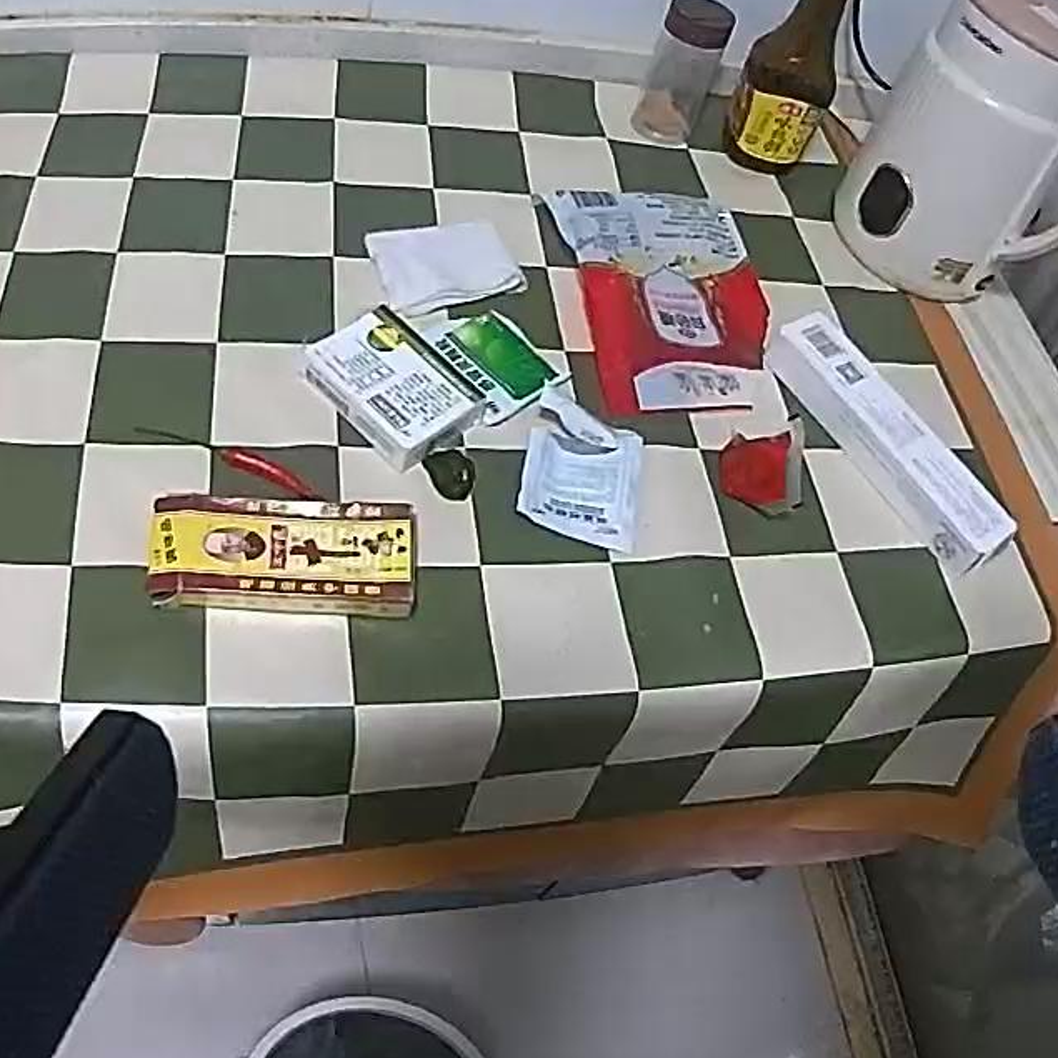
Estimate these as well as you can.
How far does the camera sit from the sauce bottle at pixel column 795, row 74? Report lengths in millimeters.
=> 647 mm
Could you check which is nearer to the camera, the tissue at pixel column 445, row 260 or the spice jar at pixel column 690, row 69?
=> the tissue
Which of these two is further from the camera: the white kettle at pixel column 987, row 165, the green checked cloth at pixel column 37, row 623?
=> the white kettle
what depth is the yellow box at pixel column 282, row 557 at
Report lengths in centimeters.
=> 42.2 cm
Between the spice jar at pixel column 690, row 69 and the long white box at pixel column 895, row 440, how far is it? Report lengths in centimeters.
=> 30.3 cm
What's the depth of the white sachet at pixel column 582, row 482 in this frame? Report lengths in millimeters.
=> 491 mm
